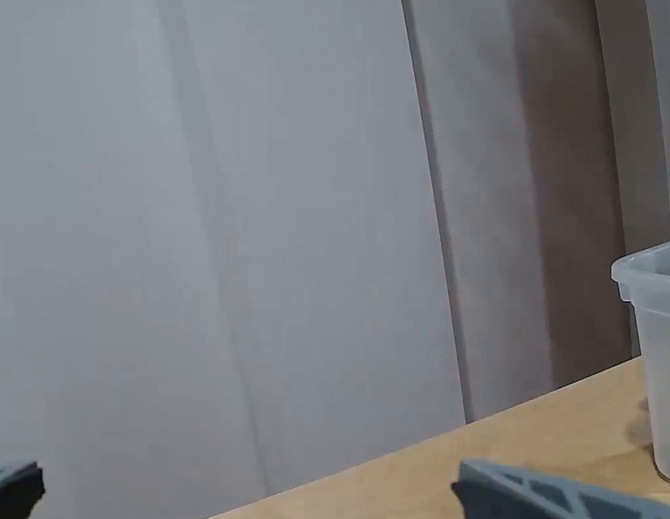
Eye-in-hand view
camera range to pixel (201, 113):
131.8 cm
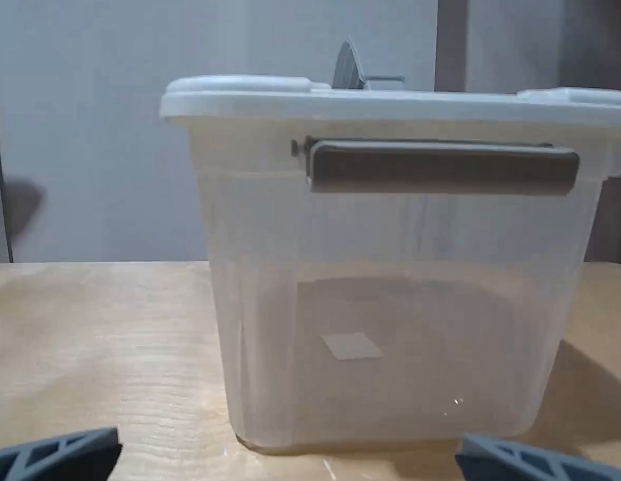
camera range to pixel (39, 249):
160.2 cm
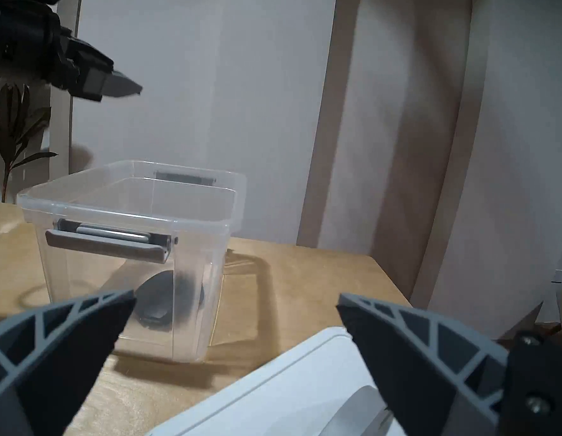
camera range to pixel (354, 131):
167.3 cm
